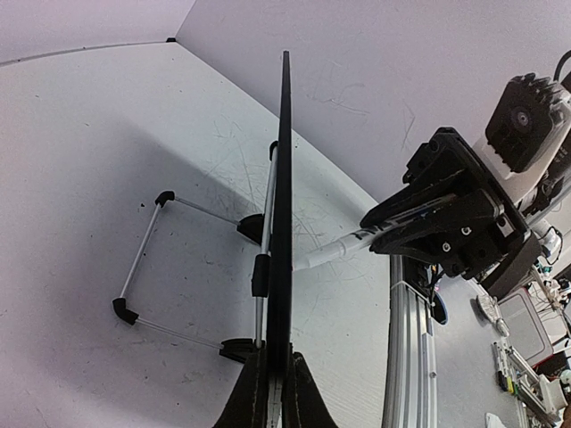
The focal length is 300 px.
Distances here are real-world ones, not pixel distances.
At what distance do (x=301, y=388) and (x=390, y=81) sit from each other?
2.279ft

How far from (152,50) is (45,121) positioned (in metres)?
0.376

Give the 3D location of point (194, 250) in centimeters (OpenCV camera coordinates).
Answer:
(-8.9, 4.5, 31.6)

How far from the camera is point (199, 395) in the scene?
0.703 feet

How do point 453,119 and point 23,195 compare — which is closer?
point 23,195

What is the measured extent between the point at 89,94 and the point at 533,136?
19.70 inches

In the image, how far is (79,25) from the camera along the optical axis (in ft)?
1.350

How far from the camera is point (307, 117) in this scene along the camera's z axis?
0.716 meters

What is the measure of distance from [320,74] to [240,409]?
0.714 meters

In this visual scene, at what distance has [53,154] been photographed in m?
0.274

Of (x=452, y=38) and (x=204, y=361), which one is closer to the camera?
(x=204, y=361)

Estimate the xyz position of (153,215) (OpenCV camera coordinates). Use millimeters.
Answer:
(-136, 8, 312)

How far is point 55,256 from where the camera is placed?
0.215 metres

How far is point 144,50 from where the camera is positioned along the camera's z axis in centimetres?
55.7

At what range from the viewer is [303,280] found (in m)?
0.387

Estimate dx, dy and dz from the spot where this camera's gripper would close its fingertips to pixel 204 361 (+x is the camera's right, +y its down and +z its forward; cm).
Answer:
(-6.5, 8.3, 14.5)

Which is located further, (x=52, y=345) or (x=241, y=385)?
(x=52, y=345)

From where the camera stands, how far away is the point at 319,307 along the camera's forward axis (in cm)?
37.0

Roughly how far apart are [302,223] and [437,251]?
0.293 metres

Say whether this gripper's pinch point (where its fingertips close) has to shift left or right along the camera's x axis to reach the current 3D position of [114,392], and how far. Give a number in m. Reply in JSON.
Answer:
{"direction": "left", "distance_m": 0.123}

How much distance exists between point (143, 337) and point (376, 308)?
0.348 m

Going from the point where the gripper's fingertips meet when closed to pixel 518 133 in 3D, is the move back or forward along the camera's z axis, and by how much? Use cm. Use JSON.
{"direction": "forward", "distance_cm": 3.2}

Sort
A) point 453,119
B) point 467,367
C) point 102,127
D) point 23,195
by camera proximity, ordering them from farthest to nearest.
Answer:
1. point 453,119
2. point 467,367
3. point 102,127
4. point 23,195

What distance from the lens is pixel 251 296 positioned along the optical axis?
31.9cm

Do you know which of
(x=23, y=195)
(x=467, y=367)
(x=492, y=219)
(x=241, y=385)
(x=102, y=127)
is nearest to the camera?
(x=241, y=385)

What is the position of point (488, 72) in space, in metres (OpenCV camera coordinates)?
(0.483, -0.312, 0.533)

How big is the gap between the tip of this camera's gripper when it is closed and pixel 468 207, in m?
0.139
